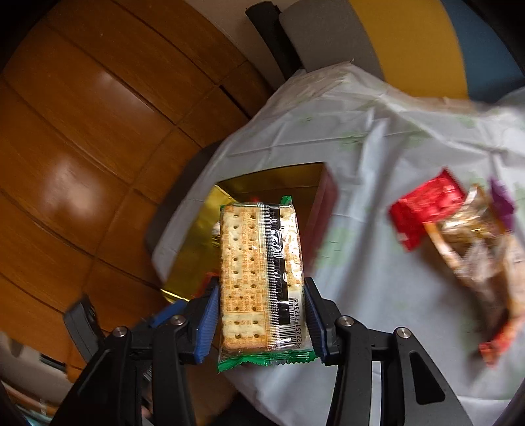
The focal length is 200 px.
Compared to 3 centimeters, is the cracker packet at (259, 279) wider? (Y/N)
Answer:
Y
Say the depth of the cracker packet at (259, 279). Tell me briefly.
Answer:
The camera sees the cracker packet at (259, 279) at a depth of 10.4 centimeters.
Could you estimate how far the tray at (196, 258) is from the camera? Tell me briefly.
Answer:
From the viewpoint of this photo, the tray at (196, 258) is 41.6 centimeters away.
